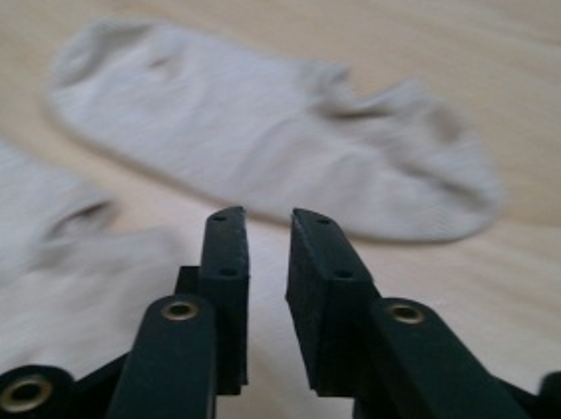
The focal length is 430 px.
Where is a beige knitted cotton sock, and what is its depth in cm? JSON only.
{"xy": [245, 122], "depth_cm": 17.8}
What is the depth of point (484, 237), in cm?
15.2
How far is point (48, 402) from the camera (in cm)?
5.7
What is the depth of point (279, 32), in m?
0.21
